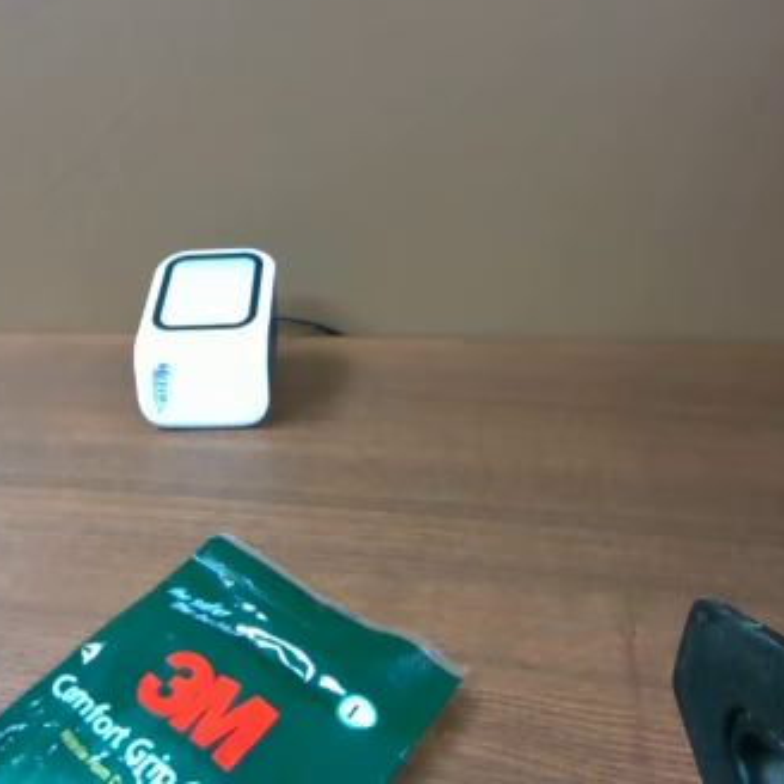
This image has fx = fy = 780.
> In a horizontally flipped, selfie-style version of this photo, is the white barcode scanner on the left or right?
Right
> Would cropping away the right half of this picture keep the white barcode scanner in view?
Yes
